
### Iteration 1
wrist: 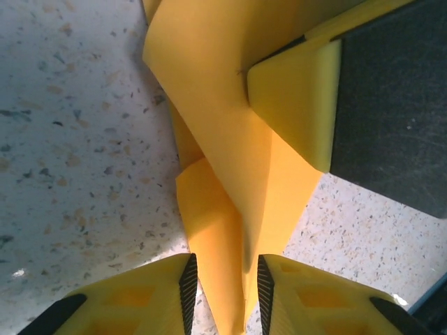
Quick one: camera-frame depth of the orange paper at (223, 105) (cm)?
The orange paper at (223, 105) has a depth from the camera of 9.4 centimetres.

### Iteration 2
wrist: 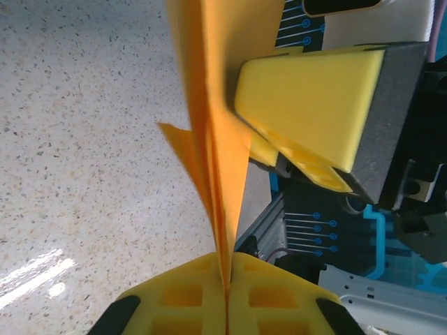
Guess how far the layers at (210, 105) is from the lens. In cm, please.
Looking through the camera, the layers at (210, 105) are about 9.0 centimetres away.

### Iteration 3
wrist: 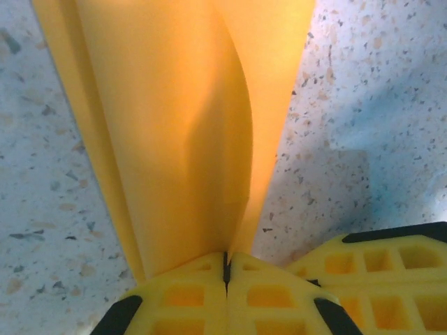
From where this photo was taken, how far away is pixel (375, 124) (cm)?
Seen from the camera, pixel (375, 124) lies at a depth of 10.9 centimetres.
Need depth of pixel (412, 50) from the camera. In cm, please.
The camera's distance to pixel (412, 50) comes out to 10.6 centimetres.

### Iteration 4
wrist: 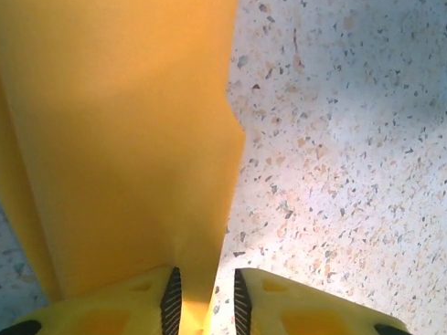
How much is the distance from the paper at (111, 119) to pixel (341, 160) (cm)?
The distance separating the paper at (111, 119) and pixel (341, 160) is roughly 8.1 centimetres.
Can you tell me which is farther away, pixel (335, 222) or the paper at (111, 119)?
Between pixel (335, 222) and the paper at (111, 119), the greater distance from the camera belongs to pixel (335, 222).
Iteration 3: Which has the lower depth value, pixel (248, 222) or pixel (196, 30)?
In the comparison between pixel (248, 222) and pixel (196, 30), the closer to the camera is pixel (196, 30).

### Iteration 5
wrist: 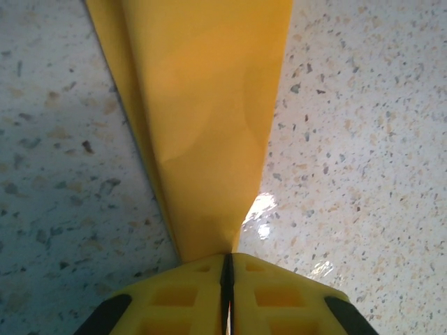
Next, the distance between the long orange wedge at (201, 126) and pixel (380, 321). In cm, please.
The long orange wedge at (201, 126) and pixel (380, 321) are 13.6 centimetres apart.
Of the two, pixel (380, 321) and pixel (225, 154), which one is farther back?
Between pixel (225, 154) and pixel (380, 321), the one that lies farther from the camera is pixel (380, 321).
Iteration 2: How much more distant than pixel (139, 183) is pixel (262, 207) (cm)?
From the viewpoint, pixel (262, 207) is farther than pixel (139, 183) by approximately 32.2 centimetres.
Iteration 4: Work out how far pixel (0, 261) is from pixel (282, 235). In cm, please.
The distance of pixel (0, 261) from pixel (282, 235) is about 7.9 centimetres.
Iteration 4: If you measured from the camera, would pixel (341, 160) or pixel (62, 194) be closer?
In the comparison between pixel (341, 160) and pixel (62, 194), the closer to the camera is pixel (62, 194).
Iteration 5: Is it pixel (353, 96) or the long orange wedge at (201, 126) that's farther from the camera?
Seen from the camera, of pixel (353, 96) and the long orange wedge at (201, 126) the further one is pixel (353, 96).
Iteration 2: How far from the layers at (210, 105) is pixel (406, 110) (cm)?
Between pixel (406, 110) and the layers at (210, 105), the distance is 6.6 centimetres.
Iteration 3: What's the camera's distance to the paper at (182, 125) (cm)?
In camera coordinates, the paper at (182, 125) has a depth of 7.1 centimetres.
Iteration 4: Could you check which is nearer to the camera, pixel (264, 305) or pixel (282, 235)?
Looking at pixel (264, 305) and pixel (282, 235), what sits nearer the lens is pixel (264, 305).
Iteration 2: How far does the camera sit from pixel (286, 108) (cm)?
The camera's distance to pixel (286, 108) comes out to 7.7 centimetres.
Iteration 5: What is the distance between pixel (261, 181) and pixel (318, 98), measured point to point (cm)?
Taking depth into account, pixel (261, 181) and pixel (318, 98) are 3.9 centimetres apart.
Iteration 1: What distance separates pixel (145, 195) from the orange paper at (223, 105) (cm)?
The distance separating pixel (145, 195) and the orange paper at (223, 105) is roughly 4.1 centimetres.
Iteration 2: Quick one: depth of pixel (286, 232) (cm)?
From the lens, pixel (286, 232) is about 73.8 centimetres away.
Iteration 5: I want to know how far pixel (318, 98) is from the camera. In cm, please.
The estimated depth of pixel (318, 98) from the camera is 10.4 centimetres.
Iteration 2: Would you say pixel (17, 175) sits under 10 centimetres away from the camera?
No.
